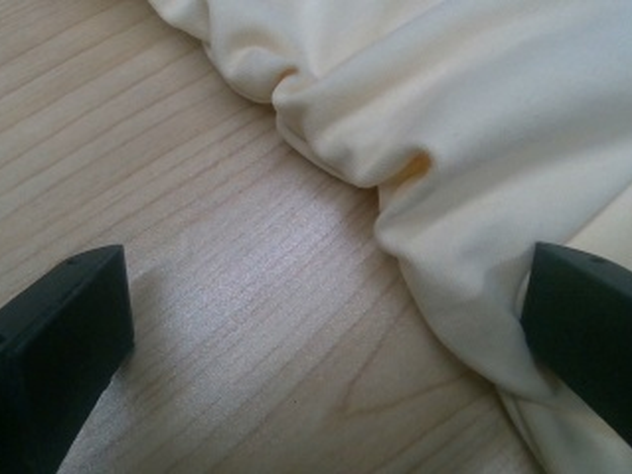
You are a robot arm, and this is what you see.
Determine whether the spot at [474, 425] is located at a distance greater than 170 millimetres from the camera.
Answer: Nope.
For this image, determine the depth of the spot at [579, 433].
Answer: 84 millimetres.
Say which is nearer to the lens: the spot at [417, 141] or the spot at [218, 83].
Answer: The spot at [417, 141].
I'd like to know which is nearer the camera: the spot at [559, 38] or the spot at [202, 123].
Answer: The spot at [559, 38].
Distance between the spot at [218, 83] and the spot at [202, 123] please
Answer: 14 millimetres.
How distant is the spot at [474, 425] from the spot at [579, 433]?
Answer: 20 millimetres.
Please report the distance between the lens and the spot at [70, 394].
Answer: 64 millimetres.
